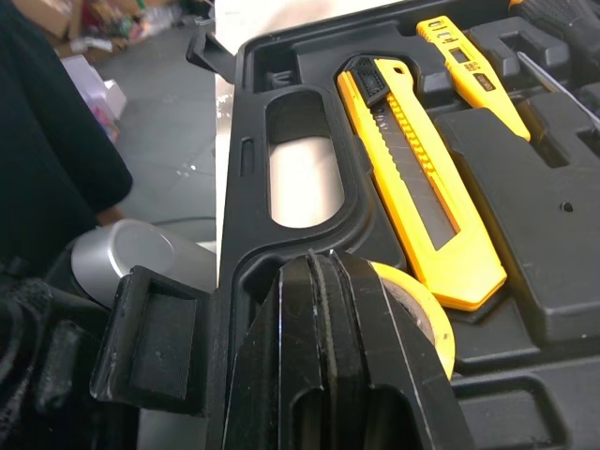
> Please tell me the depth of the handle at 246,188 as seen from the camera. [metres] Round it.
0.12
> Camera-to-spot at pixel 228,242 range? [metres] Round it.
0.11
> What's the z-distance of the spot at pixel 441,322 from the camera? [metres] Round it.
0.09
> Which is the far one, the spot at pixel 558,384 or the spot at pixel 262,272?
spot at pixel 262,272
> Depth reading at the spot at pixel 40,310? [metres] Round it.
0.23
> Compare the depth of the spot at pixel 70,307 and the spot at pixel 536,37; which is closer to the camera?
spot at pixel 536,37
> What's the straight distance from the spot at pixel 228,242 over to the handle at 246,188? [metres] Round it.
0.02
